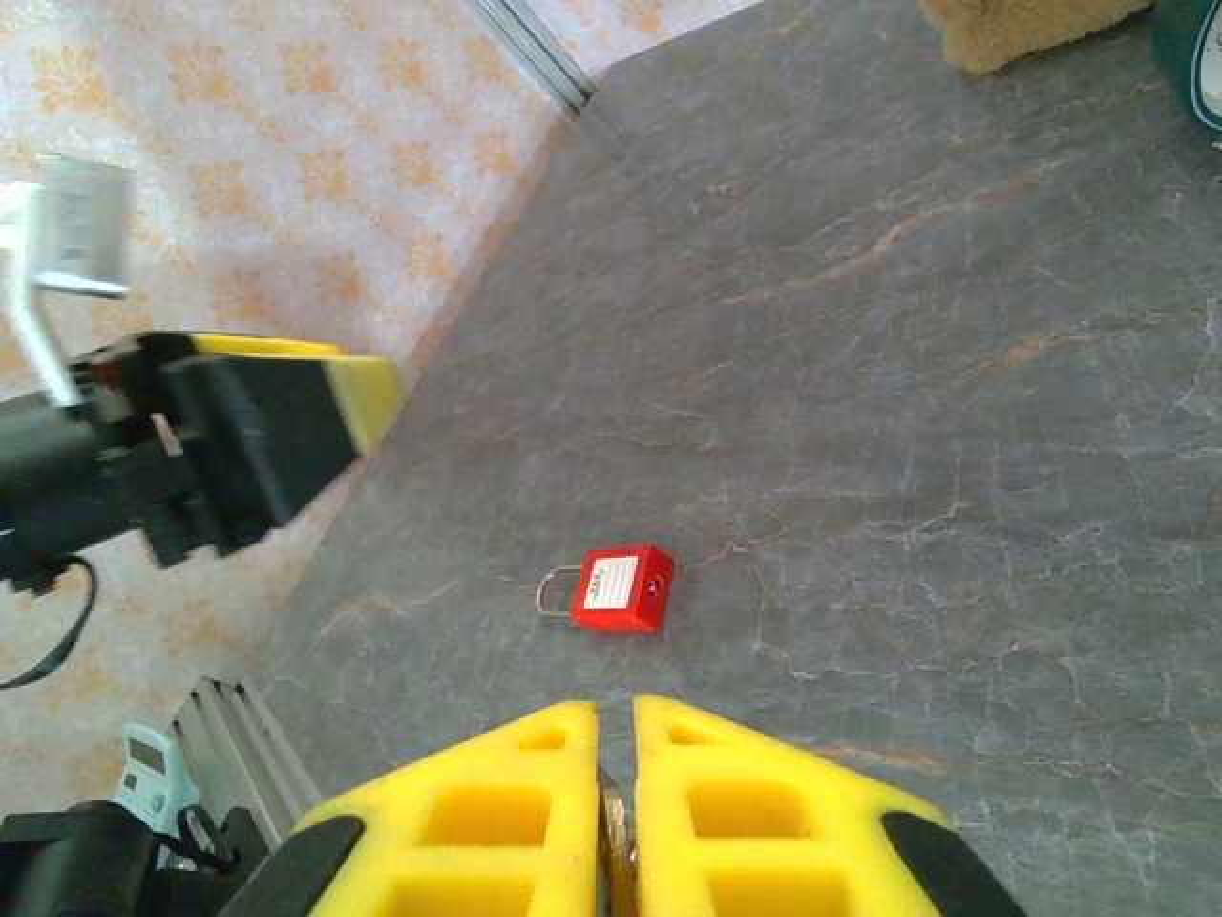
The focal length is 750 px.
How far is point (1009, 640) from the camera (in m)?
0.254
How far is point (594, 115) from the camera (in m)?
0.752
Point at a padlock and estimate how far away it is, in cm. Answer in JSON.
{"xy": [621, 593], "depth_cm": 35.9}
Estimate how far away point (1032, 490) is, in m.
0.275
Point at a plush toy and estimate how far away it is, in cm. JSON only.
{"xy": [990, 33], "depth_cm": 37.7}
